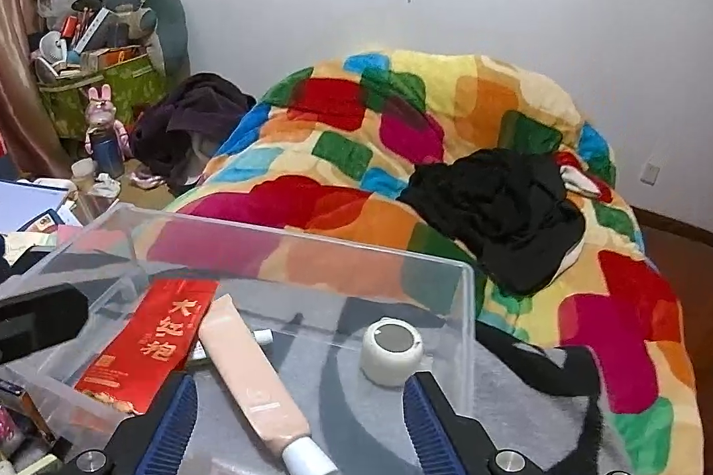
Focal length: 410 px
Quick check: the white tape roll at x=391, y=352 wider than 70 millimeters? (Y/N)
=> N
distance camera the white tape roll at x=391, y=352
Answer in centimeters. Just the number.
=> 23.6
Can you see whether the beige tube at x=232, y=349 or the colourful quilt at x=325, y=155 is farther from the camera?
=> colourful quilt
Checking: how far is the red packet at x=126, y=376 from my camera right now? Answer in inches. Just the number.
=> 8.5
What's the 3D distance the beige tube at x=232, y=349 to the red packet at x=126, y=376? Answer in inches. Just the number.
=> 2.6
